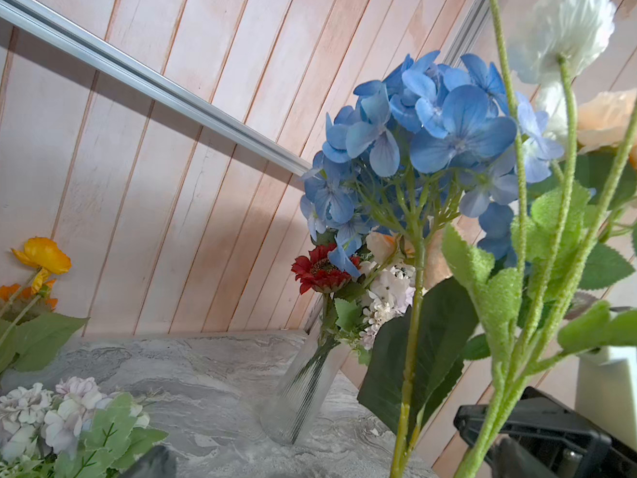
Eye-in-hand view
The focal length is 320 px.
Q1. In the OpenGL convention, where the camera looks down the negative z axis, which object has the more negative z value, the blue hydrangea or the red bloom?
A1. the red bloom

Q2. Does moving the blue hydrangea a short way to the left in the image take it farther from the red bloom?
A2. no

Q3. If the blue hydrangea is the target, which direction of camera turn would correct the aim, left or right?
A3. right

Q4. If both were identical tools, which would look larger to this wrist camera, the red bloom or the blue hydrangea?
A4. the blue hydrangea

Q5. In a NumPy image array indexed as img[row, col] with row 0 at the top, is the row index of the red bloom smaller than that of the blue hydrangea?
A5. no

